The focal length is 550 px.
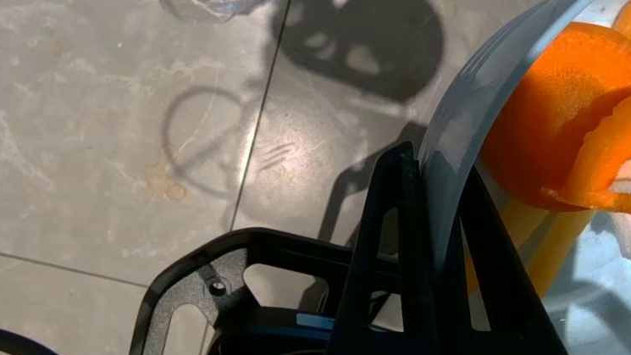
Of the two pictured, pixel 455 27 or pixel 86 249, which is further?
pixel 86 249

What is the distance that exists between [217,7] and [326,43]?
265 mm

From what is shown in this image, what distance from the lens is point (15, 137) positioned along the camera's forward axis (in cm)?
72.6

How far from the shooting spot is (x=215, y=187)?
0.745 metres

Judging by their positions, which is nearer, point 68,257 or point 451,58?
point 451,58

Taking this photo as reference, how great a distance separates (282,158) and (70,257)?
318mm

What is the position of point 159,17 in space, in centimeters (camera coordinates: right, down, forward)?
(-18.1, -18.9, 67.6)

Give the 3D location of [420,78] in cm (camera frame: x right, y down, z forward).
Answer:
(13.7, -12.8, 70.2)

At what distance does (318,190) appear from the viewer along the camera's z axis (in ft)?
2.447

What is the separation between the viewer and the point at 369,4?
26.58 inches

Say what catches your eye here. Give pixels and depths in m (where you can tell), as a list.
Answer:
- tiled floor (86, 91): 0.708 m
- scraps (622, 124)

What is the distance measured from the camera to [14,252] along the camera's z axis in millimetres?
774

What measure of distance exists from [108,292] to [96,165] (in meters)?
0.183

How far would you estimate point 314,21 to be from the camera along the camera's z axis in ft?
2.236

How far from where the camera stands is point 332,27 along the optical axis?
68.4 cm

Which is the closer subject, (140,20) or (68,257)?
(140,20)

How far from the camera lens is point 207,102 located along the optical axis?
71.1 cm

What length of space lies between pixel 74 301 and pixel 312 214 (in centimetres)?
35.2
